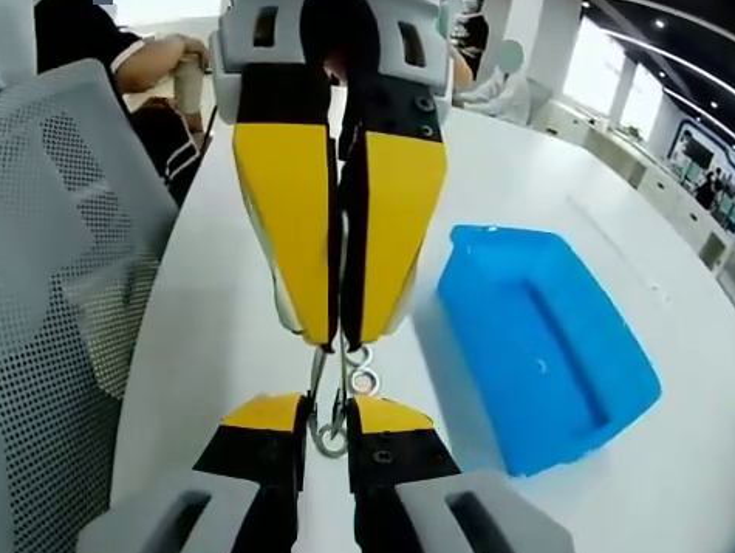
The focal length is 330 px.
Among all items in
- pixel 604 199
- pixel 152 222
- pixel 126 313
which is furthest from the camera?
pixel 604 199

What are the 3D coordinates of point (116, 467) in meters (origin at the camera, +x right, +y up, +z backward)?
(-0.116, -0.097, -0.103)

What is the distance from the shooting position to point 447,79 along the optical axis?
0.284 feet

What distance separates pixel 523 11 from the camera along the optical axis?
9.359 ft

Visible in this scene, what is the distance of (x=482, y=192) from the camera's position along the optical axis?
1.320ft

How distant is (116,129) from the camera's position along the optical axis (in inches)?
7.19

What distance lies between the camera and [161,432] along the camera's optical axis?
12.6 cm

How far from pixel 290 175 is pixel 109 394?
203mm

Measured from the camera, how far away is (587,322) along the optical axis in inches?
8.49

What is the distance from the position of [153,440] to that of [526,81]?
8.478ft

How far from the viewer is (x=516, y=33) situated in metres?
3.123

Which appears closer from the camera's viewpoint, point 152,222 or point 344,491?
point 344,491

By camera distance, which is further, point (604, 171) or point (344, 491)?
point (604, 171)

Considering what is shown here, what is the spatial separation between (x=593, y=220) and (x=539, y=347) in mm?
367

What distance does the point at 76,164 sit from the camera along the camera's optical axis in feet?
0.515

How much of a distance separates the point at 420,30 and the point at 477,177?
38.1cm

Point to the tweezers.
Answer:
[317, 363]

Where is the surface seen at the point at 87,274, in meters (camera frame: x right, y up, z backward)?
(-0.197, -0.004, -0.170)
